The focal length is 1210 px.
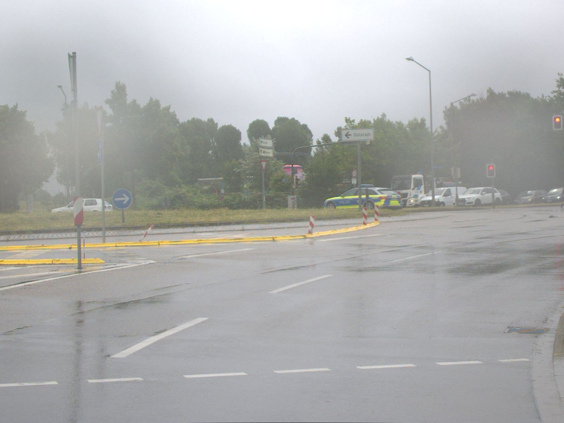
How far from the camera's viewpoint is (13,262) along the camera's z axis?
21.9m

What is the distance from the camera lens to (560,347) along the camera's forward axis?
11.3 metres

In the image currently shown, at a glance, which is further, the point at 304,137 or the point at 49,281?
the point at 304,137

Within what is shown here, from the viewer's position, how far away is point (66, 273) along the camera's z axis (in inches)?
790

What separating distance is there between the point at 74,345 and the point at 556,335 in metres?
10.7

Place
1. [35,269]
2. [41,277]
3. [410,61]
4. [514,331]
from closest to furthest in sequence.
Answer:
[514,331] → [41,277] → [35,269] → [410,61]

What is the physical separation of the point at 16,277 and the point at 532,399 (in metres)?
12.0

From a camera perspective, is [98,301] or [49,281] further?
[98,301]

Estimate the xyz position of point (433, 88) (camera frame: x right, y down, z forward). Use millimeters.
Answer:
(5643, -4549, 44979)

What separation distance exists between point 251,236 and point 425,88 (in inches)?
635

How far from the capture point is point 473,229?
3287cm

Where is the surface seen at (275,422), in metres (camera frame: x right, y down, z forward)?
(-0.04, 1.35, 7.79)

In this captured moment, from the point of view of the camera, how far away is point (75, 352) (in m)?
21.0

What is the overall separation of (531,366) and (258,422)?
10.8 ft

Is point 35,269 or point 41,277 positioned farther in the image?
point 35,269

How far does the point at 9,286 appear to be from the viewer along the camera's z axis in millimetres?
17595

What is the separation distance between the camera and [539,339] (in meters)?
11.9

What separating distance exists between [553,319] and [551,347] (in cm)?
197

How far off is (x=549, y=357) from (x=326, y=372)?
86.8 inches

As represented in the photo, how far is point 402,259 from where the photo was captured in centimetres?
4553

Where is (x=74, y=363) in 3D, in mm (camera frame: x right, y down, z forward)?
(-3567, 2602, 20756)

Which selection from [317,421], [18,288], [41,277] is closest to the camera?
[317,421]

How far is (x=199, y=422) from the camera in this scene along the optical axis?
7671mm
